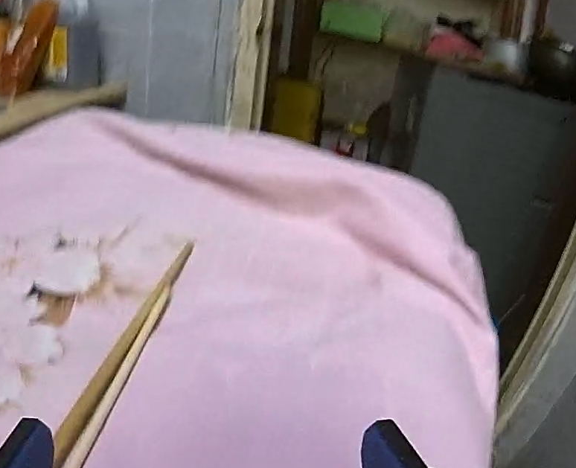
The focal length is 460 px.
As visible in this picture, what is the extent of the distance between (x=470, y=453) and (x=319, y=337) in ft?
0.330

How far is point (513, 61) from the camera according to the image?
1197 millimetres

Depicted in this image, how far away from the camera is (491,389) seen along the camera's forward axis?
0.259 m

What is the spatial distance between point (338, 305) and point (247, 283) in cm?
5.7

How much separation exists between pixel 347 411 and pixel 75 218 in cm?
24.0

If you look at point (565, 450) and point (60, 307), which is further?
point (565, 450)

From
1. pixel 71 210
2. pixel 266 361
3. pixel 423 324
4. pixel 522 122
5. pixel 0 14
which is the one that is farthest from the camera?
pixel 522 122

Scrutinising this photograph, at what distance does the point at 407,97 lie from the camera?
4.244 ft

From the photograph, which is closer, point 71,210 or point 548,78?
point 71,210

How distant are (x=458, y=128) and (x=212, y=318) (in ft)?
3.345

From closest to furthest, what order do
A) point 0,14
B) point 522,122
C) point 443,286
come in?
1. point 443,286
2. point 0,14
3. point 522,122

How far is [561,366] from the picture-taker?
0.864 meters

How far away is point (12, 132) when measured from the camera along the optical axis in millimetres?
536

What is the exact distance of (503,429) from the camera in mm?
956

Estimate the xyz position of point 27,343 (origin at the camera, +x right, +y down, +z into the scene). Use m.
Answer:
(-0.130, 0.053, 0.198)

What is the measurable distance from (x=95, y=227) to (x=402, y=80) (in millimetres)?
1299

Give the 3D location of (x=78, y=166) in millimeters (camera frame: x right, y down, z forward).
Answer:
(-193, -69, 396)

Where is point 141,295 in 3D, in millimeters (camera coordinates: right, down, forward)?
(-84, 35, 251)

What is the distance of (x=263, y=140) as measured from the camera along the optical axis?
0.478m

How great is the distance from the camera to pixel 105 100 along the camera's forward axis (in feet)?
2.505

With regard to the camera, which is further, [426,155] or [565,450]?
[426,155]

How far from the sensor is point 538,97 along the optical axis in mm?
1024

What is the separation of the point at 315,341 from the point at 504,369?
989 millimetres
